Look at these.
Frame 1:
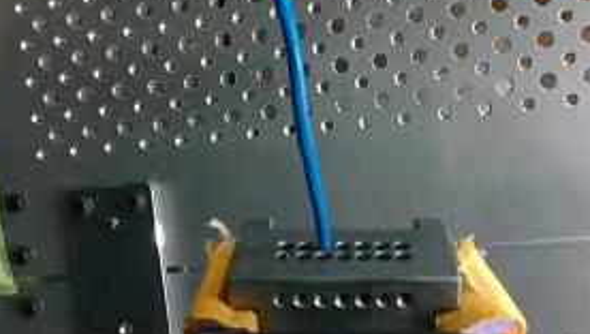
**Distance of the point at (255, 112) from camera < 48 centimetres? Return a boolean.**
true

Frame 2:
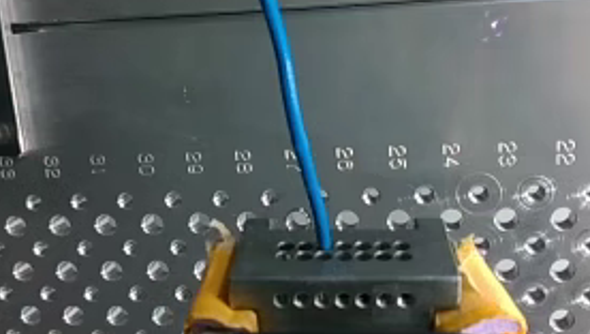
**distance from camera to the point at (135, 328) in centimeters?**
~27.7 centimetres

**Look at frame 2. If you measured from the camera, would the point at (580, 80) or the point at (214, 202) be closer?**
the point at (580, 80)

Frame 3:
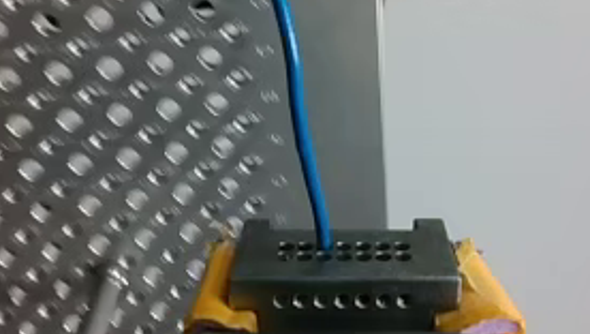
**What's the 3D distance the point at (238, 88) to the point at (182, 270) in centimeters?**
~9.2 centimetres

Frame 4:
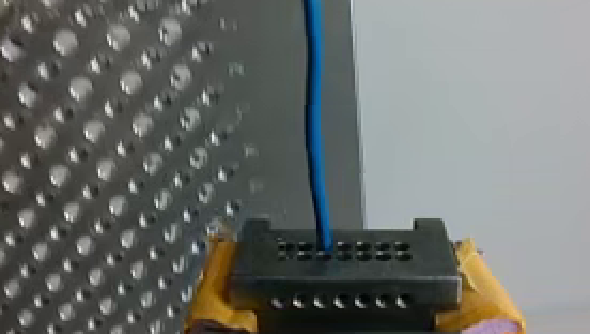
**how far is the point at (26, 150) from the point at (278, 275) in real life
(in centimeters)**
~19.7 centimetres

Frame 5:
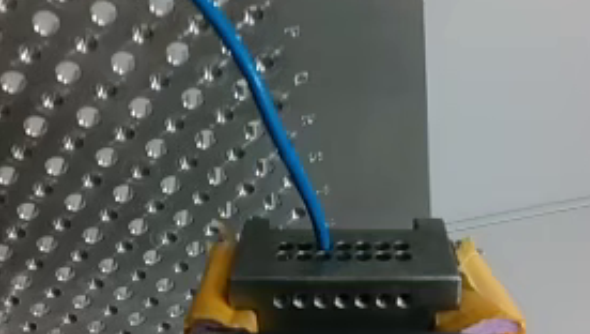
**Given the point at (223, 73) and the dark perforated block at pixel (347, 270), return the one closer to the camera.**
the dark perforated block at pixel (347, 270)

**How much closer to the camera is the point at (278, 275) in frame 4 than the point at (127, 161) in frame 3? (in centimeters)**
16.3 centimetres

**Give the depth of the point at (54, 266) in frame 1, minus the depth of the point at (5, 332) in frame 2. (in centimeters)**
8.0 centimetres

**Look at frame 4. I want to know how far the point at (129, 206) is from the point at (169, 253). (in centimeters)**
~3.3 centimetres

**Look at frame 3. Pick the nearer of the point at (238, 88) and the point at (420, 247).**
the point at (420, 247)

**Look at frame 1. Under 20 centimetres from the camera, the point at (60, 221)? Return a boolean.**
false

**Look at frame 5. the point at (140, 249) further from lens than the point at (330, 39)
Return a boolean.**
true

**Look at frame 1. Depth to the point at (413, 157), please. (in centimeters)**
~32.4 centimetres

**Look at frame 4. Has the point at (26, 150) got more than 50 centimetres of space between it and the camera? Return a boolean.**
false

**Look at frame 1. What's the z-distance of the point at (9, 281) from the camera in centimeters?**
~37.6 centimetres

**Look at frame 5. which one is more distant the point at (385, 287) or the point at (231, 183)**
the point at (231, 183)

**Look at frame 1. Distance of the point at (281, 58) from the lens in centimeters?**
~33.2 centimetres

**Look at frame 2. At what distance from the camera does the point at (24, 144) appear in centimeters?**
~26.6 centimetres

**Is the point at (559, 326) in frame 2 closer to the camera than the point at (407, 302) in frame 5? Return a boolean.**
false

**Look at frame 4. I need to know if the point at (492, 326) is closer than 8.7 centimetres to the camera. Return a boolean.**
false

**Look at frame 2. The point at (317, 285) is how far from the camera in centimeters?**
~12.0 centimetres

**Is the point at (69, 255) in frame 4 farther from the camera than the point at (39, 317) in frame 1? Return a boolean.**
false

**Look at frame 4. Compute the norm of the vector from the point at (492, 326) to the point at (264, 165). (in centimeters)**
~18.8 centimetres

